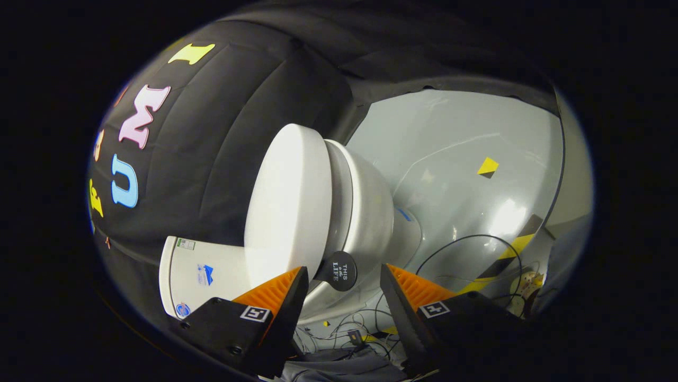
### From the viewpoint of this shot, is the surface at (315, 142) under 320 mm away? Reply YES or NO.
YES

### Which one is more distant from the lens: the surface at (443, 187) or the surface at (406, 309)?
The surface at (443, 187), it's more distant.

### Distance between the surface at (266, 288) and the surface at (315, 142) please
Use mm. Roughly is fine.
Just about 173 mm.

